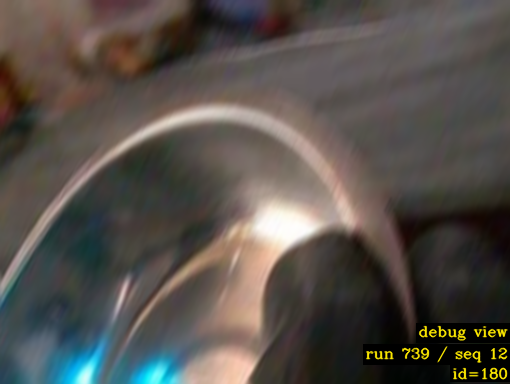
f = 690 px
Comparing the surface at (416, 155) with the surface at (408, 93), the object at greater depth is the surface at (408, 93).
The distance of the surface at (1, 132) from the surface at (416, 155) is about 0.566 m.
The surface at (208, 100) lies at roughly 0.143 m from the camera.
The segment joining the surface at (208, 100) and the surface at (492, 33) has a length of 0.475 m.
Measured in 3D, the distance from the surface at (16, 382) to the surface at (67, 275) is 0.031 m.
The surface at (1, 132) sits 0.828 m from the camera.
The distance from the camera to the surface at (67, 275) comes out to 0.188 m.
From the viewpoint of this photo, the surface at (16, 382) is 0.187 m away.
